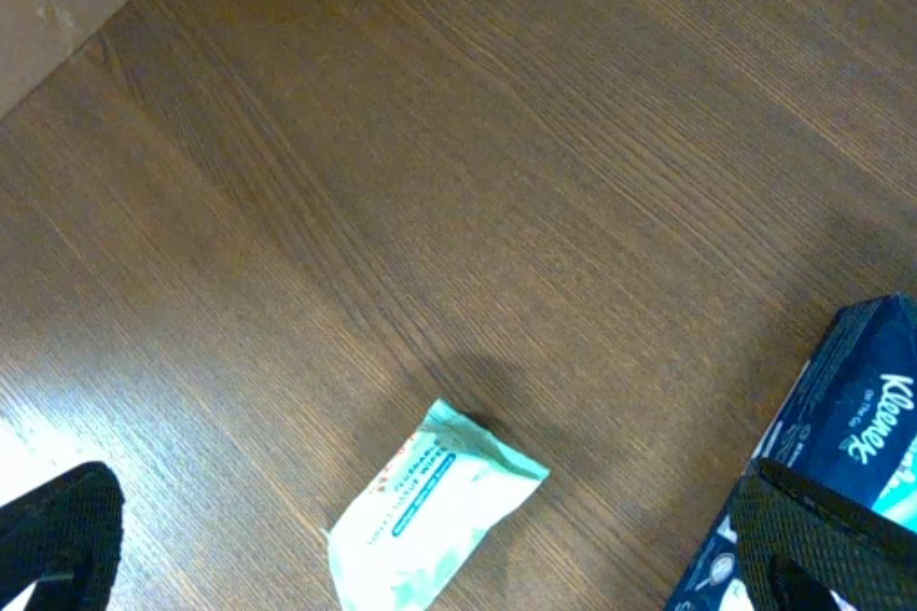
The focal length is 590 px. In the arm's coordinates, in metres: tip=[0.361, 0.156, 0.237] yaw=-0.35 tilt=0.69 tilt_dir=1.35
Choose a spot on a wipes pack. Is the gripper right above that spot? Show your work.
Wipes pack: pixel (454, 481)
Spot straight below the gripper: (492, 446)
Offset right in the picture ~ -0.019 m
Offset up in the picture ~ -0.016 m
Picture right, in the arm's axes = (cos(yaw), sin(yaw)) = (cos(-0.35), sin(-0.35)) = (0.939, -0.343)
Picture up, in the arm's axes = (-sin(yaw), cos(yaw)) = (0.343, 0.939)
Move = offset right * picture right + offset up * picture up = -0.019 * (0.939, -0.343) + (-0.016) * (0.343, 0.939) = (-0.023, -0.009) m
Goal = tip + move = (0.361, 0.156) + (-0.023, -0.009) = (0.338, 0.147) m
Distance to move = sqrt((-0.023)**2 + (-0.009)**2) = 0.025 m
Lined up (within 0.02 m)? 0.025 >= 0.02, so no
